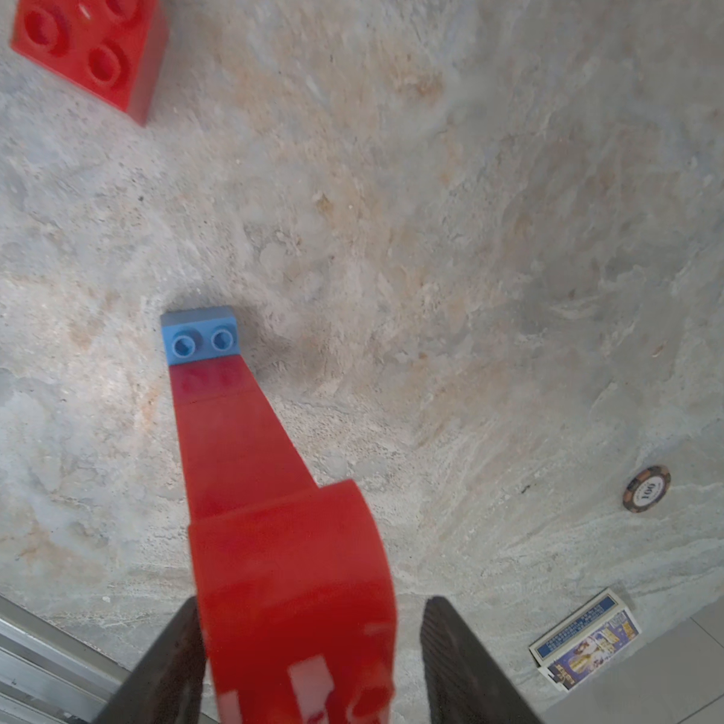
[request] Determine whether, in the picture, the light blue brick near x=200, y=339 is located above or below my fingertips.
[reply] The light blue brick near x=200, y=339 appears above the fingertips in the picture.
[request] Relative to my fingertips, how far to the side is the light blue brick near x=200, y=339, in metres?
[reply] Relative to the jaws, the side-to-side position of the light blue brick near x=200, y=339 is 0.051 metres left.
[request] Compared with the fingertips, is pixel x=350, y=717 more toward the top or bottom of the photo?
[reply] Pixel x=350, y=717 is closer to the bottom edge than the fingertips.
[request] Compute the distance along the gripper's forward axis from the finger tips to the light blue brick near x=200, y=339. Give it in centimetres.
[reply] The approach depth from the fingertips to the light blue brick near x=200, y=339 is about 10.1 centimetres.
